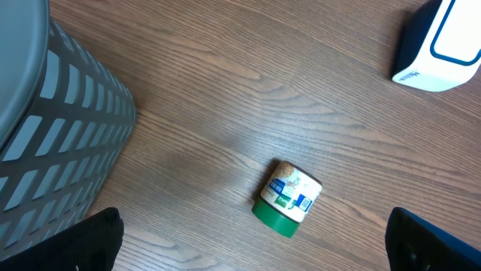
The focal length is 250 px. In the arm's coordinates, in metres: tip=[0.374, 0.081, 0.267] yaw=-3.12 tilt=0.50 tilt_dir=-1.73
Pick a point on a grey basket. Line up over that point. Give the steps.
Grey basket: at (68, 108)
Where the gripper would land: (223, 164)
Offset right in the image ≈ -0.103 m
Offset up in the image ≈ 0.051 m
Image right, in the arm's axes = (cos(yaw), sin(yaw)) = (cos(-3.12), sin(-3.12)) = (-1.000, -0.022)
Image up, in the arm's axes = (-sin(yaw), cos(yaw)) = (0.022, -1.000)
Move = offset right × image right + offset up × image up = -0.103 × (-1.000, -0.022) + 0.051 × (0.022, -1.000) = (0.104, -0.049) m
Target = tip + move = (0.374, 0.081) + (0.104, -0.049) = (0.478, 0.032) m
Distance to move = √(0.104² + (-0.049)²) = 0.115 m
Lined up already (within 0.02 m)? 0.115 ≥ 0.02, so no
